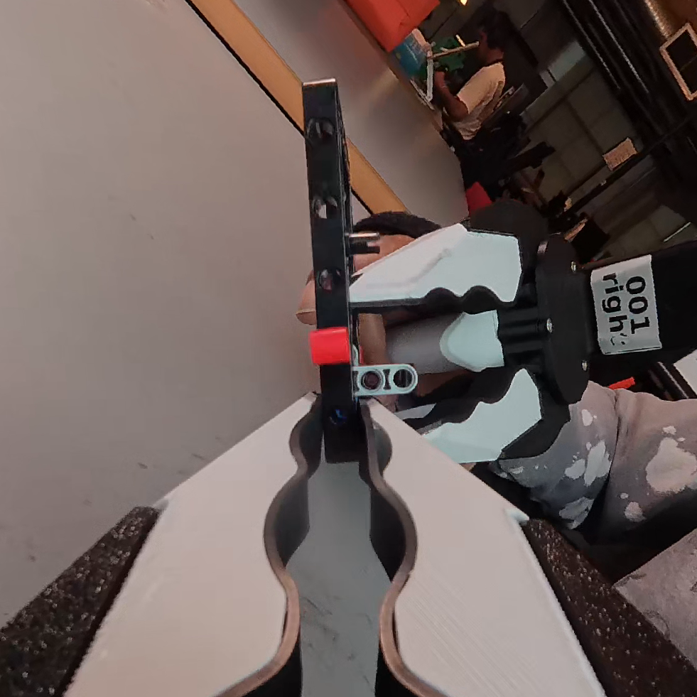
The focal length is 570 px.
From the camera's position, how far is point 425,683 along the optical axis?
2.45 inches

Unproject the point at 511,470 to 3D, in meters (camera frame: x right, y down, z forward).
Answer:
(0.115, 0.089, 0.393)

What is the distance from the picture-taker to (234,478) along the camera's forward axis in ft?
0.33

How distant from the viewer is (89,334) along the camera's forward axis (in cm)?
22.6

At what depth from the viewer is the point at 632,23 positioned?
5634mm

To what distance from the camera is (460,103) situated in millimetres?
3825

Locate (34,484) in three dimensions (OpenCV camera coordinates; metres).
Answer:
(-0.094, 0.042, 0.166)

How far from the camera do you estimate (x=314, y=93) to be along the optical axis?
124mm

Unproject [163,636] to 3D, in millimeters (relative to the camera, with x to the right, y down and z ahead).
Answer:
(-24, 37, 68)

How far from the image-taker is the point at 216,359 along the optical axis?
27.9cm

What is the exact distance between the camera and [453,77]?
14.258 ft

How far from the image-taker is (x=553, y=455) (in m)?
0.41
